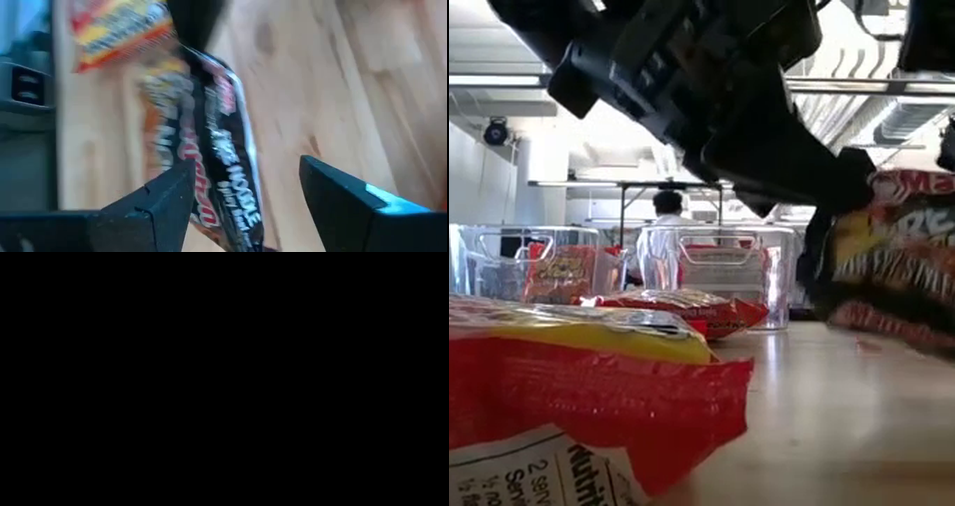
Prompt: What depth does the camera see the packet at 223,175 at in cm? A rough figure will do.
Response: 11cm.

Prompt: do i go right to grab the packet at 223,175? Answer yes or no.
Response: No.

